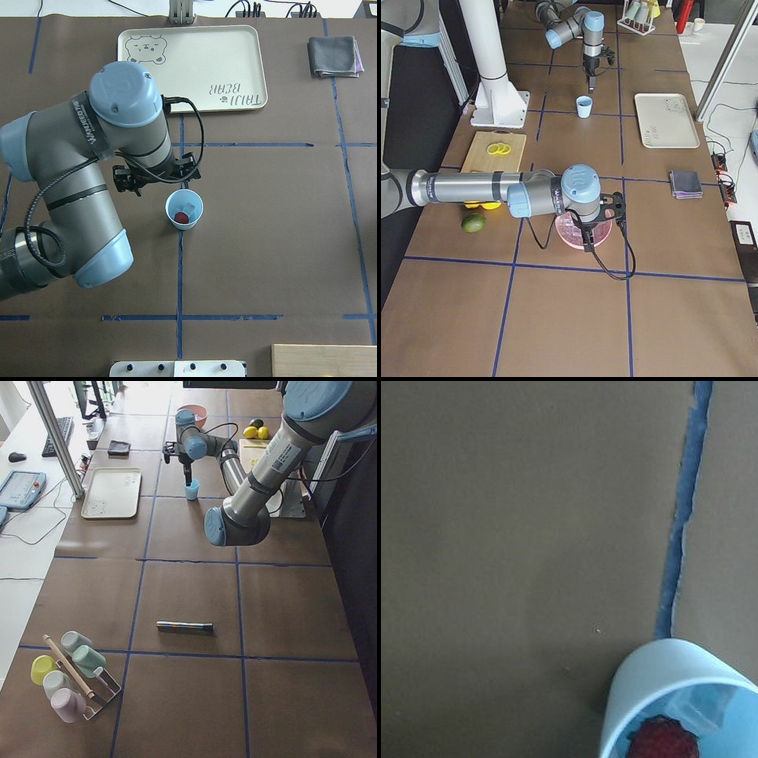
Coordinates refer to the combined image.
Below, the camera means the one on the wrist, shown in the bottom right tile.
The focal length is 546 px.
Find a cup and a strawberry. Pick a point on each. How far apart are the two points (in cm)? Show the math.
Cup: at (712, 745), depth ≈ 24.9 cm
Strawberry: at (663, 754), depth ≈ 23.8 cm
Gap across the image ≈ 2.3 cm
Depth gap = 24.9 - 23.8 = 1.1 cm
Total distance = √(gap across the image² + depth gap²) = √(2.3² + 1.1²) = 2.5 cm
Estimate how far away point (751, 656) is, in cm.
27.0
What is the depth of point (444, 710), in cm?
25.8
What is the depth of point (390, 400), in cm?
24.8
